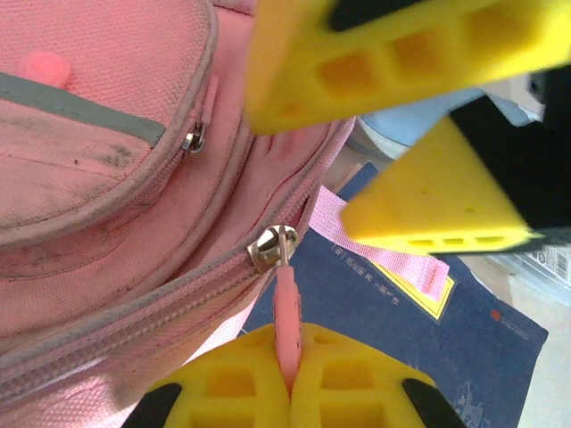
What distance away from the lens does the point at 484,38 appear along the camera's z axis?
0.167 ft

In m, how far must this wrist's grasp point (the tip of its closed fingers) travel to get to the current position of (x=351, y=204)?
0.070

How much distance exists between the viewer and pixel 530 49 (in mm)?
49

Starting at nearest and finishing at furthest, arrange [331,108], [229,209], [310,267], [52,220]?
[331,108], [52,220], [229,209], [310,267]

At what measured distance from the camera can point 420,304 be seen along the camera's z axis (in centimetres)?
22.3

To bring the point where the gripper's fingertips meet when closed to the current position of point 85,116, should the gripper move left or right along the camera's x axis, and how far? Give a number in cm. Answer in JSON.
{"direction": "left", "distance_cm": 6.6}

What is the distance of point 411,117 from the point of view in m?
0.239

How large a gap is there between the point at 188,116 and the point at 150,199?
0.105ft

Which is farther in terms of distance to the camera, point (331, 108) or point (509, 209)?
point (509, 209)

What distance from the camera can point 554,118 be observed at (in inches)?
4.46

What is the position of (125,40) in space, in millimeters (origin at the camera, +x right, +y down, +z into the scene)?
(-58, -62, 125)

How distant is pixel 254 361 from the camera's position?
0.236 ft

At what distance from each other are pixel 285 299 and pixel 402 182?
3.28 inches

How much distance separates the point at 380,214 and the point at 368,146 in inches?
4.95

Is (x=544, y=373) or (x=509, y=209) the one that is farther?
(x=544, y=373)

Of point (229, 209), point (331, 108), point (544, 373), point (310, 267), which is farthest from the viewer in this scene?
point (544, 373)

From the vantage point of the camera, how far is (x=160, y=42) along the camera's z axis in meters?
0.128

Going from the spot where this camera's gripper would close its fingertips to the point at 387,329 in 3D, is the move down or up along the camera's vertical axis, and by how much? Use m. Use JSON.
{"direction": "down", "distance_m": 0.035}

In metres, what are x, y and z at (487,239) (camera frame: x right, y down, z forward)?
(0.071, 0.009, 0.122)

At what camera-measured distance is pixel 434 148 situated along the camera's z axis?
137mm

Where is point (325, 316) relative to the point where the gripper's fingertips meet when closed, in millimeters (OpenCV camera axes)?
(21, 23, 105)

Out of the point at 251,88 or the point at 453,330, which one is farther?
the point at 453,330

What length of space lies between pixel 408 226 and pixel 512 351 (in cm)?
17.7

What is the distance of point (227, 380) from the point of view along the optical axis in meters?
0.071

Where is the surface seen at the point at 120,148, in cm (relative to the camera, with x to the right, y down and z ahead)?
(-5.2, -2.0, 11.0)

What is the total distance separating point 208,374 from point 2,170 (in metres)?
0.083

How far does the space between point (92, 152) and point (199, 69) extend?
49 millimetres
